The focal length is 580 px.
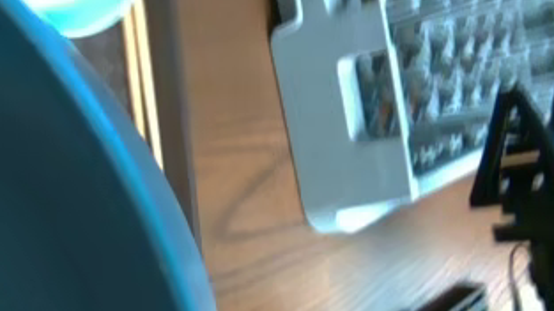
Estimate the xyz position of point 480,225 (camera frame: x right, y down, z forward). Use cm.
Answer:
(24.4, 8.6, 71.8)

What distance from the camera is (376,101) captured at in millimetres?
426

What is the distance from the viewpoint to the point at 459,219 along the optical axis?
67.8cm

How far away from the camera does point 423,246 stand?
0.617 m

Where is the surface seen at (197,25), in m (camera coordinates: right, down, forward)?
(-0.058, -0.092, 0.415)

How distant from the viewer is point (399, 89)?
41.4 centimetres

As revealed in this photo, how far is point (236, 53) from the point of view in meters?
0.441

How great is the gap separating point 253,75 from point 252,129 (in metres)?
0.043

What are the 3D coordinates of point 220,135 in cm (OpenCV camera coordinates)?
(-4.2, -1.4, 42.1)

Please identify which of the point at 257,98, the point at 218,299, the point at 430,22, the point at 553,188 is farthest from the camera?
the point at 430,22

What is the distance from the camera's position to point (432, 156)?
0.597 meters

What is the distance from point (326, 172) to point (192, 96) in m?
0.125

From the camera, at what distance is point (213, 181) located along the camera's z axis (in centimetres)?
41.3

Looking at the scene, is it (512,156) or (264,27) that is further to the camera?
(264,27)

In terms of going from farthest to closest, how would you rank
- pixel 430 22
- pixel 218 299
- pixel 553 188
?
1. pixel 430 22
2. pixel 218 299
3. pixel 553 188

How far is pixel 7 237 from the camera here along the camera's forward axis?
123 millimetres

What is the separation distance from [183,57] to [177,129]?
52 mm

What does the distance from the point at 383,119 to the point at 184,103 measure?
14.1 cm

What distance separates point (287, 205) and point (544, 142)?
19.0 centimetres

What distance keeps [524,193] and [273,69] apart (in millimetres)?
207

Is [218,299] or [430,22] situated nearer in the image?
[218,299]

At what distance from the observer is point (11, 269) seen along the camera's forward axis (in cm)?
12.5

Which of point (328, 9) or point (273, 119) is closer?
point (328, 9)
